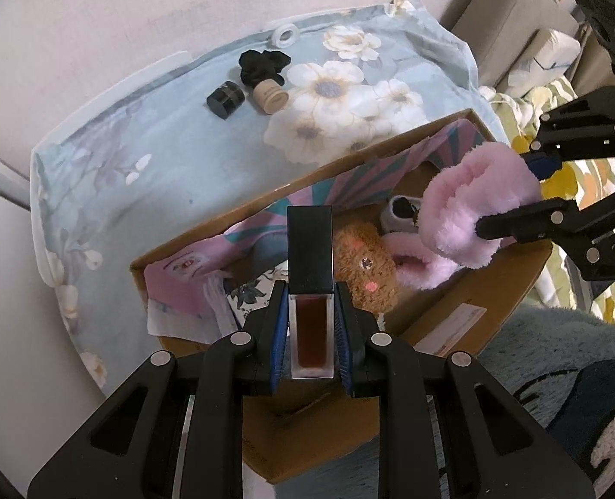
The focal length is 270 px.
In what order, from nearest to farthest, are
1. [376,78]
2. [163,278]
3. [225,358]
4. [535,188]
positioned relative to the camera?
[225,358]
[535,188]
[163,278]
[376,78]

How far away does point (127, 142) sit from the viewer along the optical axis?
266mm

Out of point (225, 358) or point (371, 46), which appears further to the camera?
point (371, 46)

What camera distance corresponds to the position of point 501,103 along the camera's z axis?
0.51 m

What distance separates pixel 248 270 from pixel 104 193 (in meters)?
0.22

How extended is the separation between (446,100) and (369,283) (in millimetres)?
339

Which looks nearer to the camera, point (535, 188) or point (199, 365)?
point (199, 365)

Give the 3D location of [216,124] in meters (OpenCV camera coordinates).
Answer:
(-0.113, -0.152, 0.284)

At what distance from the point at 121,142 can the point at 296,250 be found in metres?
0.32

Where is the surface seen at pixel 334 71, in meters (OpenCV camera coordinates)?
(0.039, -0.257, 0.318)

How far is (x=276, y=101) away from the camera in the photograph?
0.911 feet

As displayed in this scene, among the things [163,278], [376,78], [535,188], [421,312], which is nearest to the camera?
[535,188]

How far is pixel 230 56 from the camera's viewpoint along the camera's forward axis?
0.29m

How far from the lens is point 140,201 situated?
257 millimetres

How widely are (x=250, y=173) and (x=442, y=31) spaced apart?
424 mm

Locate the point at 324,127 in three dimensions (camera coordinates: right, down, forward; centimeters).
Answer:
(2.1, -14.8, 29.7)

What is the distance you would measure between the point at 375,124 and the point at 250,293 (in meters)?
0.26

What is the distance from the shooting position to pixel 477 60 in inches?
15.91

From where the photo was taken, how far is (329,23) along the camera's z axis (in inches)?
12.54

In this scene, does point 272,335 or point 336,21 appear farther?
point 336,21

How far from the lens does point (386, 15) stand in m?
0.32

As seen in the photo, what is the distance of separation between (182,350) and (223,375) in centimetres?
11.6

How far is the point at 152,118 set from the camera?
27.5 centimetres
